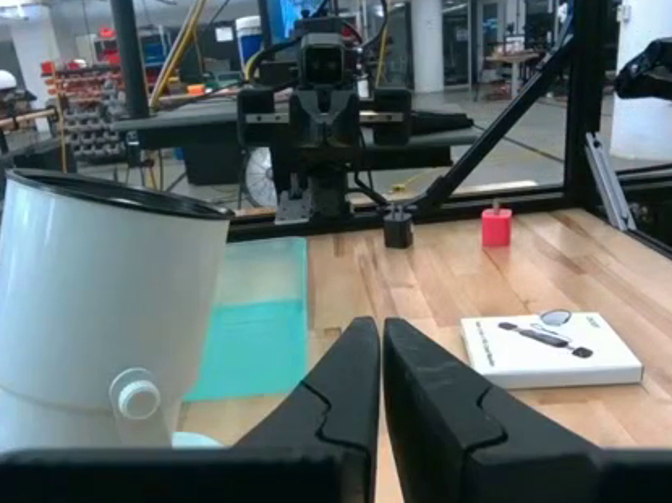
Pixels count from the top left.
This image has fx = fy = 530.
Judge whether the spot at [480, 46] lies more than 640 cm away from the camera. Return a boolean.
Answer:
false
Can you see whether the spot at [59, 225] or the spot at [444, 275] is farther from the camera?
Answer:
the spot at [444, 275]
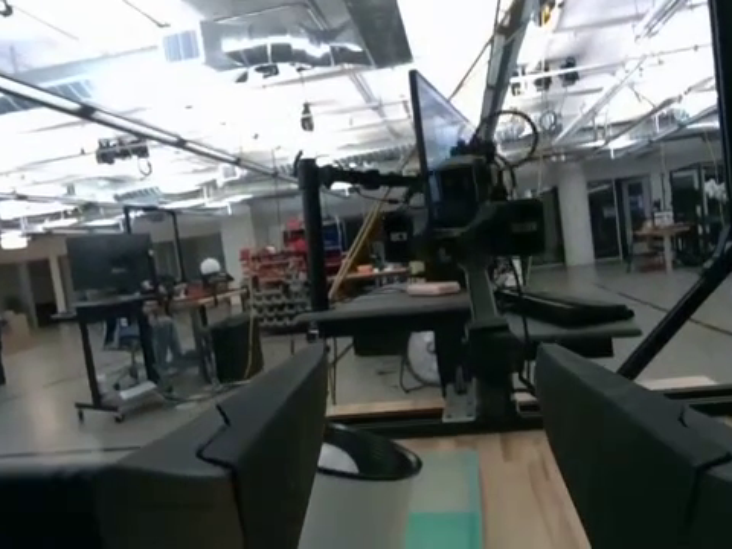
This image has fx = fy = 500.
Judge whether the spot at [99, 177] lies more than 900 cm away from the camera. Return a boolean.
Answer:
false
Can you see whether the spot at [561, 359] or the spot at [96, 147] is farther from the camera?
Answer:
the spot at [96, 147]
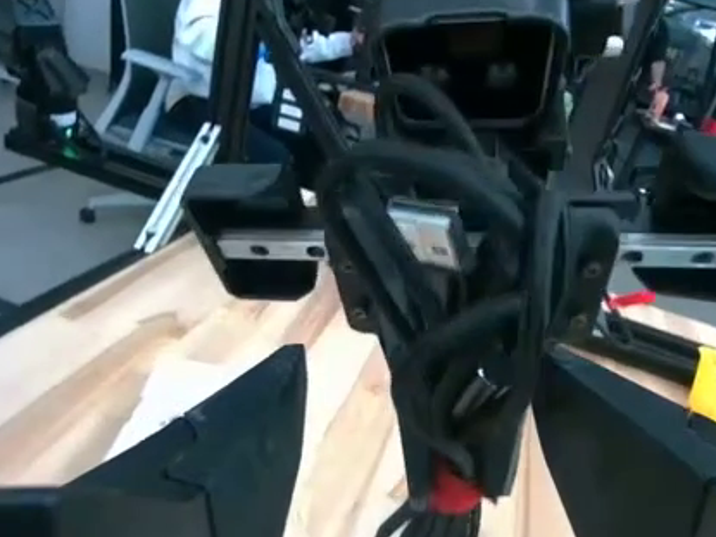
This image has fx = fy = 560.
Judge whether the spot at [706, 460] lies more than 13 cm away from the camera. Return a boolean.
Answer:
false
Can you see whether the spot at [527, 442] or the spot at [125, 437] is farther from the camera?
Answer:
the spot at [527, 442]
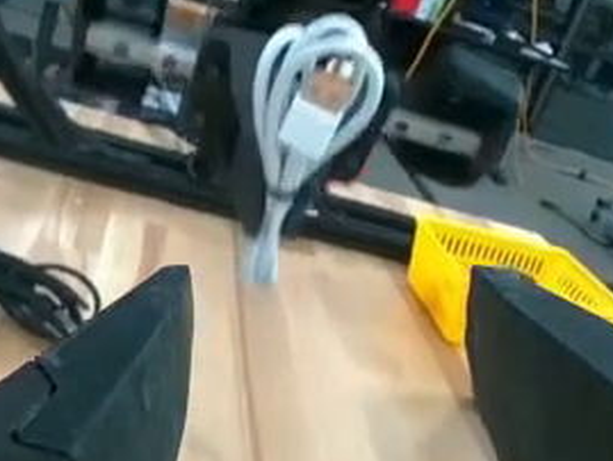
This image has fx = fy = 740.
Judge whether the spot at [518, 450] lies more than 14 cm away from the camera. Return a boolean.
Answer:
false
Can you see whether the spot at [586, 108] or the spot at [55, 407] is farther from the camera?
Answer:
the spot at [586, 108]
